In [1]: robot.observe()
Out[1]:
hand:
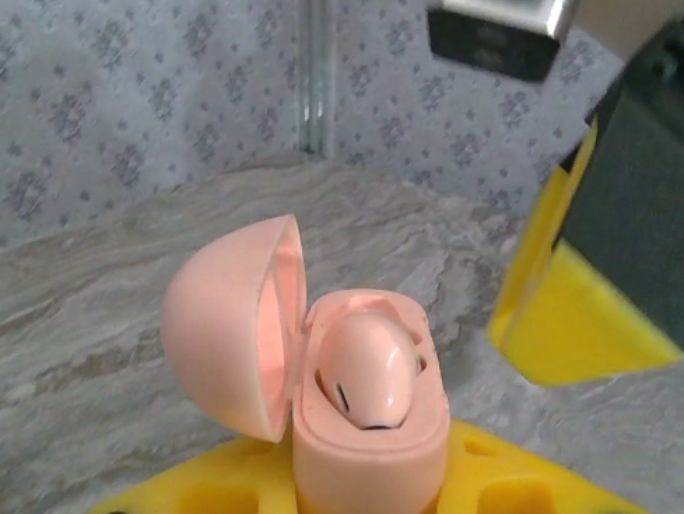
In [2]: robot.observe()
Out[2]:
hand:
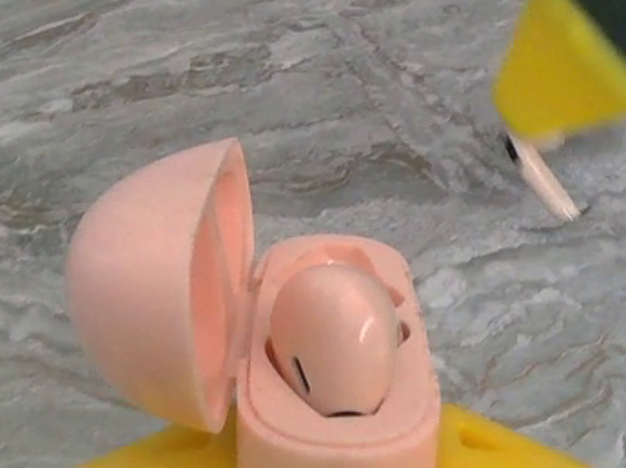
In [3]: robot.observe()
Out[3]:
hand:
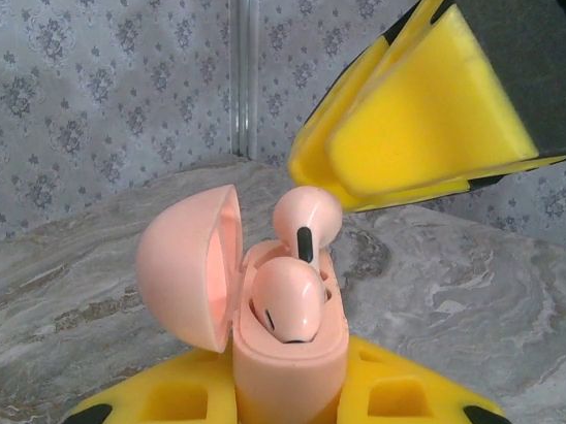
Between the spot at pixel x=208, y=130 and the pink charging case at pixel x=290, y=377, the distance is 788 mm.
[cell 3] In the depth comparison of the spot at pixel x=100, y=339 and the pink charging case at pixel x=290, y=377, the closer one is the pink charging case at pixel x=290, y=377.
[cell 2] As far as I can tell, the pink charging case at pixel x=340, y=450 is 63 mm from the camera.
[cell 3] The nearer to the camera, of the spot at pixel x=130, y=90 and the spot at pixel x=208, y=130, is the spot at pixel x=130, y=90.
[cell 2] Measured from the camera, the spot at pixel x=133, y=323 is 65 mm away.
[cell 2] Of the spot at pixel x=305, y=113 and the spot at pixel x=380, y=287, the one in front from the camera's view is the spot at pixel x=380, y=287.
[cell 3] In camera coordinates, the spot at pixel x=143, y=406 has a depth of 62 mm.
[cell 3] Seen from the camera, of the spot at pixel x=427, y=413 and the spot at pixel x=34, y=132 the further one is the spot at pixel x=34, y=132.
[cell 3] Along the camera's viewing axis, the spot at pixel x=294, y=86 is 788 mm out.
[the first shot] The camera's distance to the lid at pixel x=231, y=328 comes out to 65 mm.
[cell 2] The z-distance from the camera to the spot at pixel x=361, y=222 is 319 mm.
